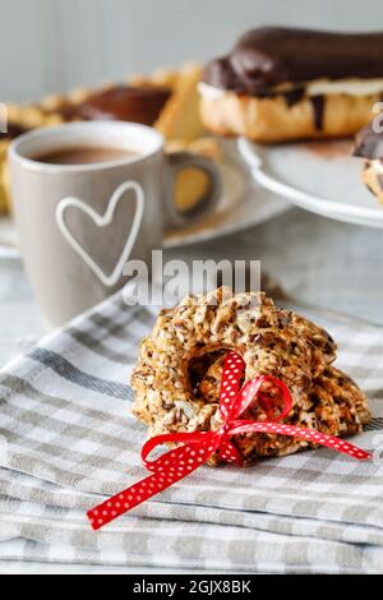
From the image, the width of the white heart outline on mug at x=104, y=224 is estimated at 4.5 cm.
The real width of the baked dessert at x=262, y=350 is roughly 8.7 cm.
The direct distance between the white heart outline on mug at x=104, y=224 and the red polka dot ribbon at x=218, y=439 works out to 19.1 cm.
